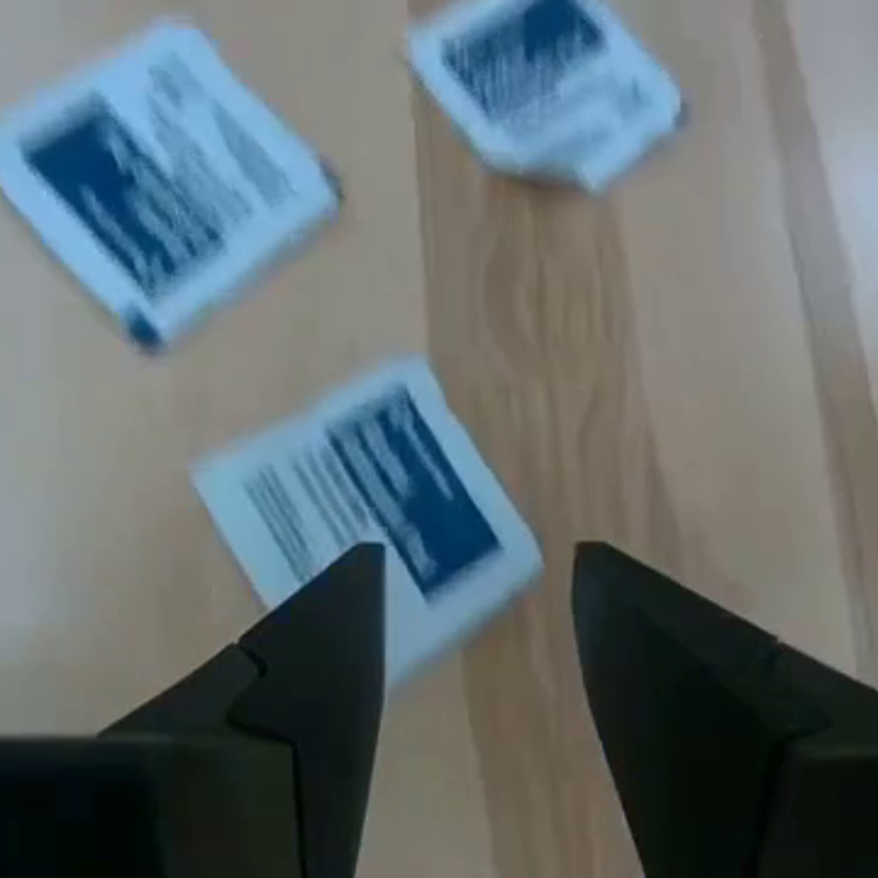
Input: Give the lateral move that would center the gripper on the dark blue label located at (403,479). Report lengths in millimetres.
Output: 12 millimetres left.
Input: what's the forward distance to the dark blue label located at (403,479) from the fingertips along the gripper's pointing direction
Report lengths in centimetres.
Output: ~4.2 centimetres.
